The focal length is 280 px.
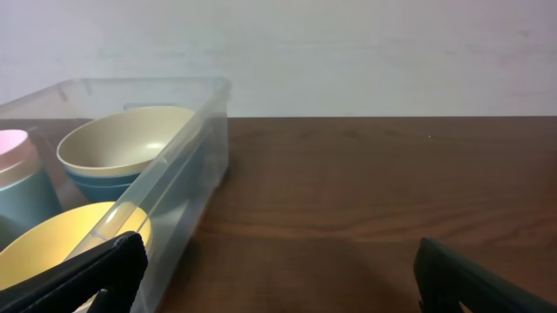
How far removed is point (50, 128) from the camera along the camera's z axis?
0.388 metres

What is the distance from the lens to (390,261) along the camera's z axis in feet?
0.949

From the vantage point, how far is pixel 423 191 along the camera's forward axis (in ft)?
1.254

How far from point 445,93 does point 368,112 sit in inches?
6.02

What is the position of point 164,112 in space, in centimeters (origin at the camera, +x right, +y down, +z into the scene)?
(-16.5, -6.3, 41.8)

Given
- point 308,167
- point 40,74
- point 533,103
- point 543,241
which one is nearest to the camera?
point 543,241

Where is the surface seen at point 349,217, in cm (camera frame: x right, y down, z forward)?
(9.0, 7.7, 34.7)

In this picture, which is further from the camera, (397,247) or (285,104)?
(285,104)

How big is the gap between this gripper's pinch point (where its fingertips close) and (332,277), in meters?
0.208

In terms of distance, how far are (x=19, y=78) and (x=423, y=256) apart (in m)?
0.843

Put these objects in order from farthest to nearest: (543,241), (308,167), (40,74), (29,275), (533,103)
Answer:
(40,74) > (533,103) > (308,167) > (543,241) > (29,275)

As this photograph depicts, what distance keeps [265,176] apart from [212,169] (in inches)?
3.46

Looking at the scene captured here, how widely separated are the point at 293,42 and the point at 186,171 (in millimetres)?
366

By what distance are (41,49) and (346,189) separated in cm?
67.6

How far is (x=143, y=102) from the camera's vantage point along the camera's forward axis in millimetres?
437

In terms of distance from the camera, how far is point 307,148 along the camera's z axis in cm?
50.1

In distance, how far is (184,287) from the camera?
274 millimetres

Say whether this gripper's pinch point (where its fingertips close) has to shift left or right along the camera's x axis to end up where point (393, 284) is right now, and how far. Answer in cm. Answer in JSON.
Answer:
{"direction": "right", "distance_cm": 11.2}

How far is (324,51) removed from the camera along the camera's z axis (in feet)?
1.777

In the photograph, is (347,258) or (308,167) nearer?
(347,258)

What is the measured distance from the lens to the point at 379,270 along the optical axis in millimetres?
280

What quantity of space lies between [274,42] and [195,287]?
1.447ft

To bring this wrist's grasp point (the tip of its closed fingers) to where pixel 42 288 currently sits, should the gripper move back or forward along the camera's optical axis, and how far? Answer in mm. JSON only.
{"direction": "back", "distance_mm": 32}

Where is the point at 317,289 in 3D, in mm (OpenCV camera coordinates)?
(39, 127, 266)

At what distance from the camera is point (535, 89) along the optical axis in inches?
21.57

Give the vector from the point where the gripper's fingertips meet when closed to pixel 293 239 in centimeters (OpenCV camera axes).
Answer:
(2.0, 6.1, 22.6)

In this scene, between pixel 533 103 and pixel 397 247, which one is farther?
pixel 533 103
